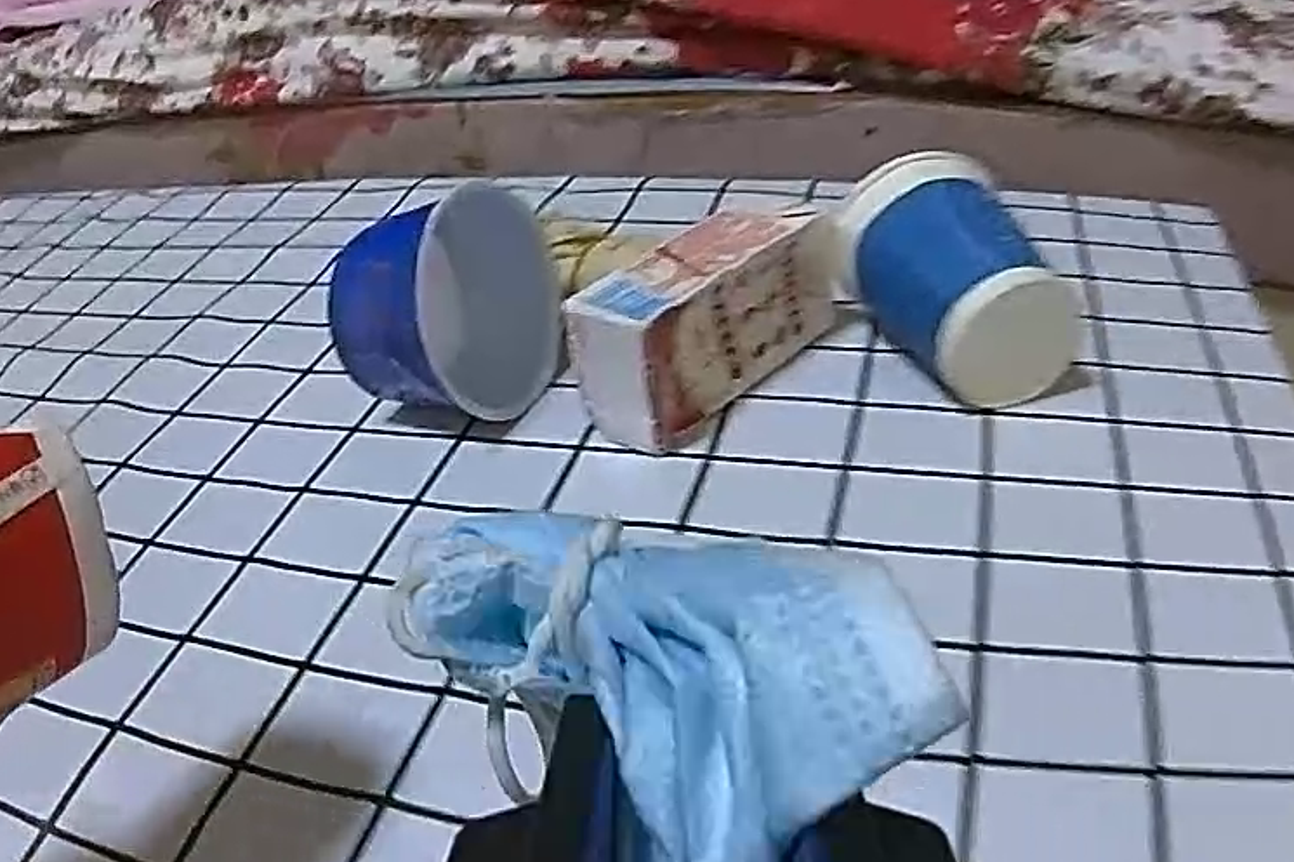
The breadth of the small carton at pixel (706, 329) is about six centimetres.
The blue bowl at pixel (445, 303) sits thirty-four centimetres from the camera.
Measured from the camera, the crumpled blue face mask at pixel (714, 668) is eleven centimetres away.
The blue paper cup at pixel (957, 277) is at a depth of thirty-four centimetres.
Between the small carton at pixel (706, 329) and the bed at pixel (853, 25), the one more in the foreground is the small carton.
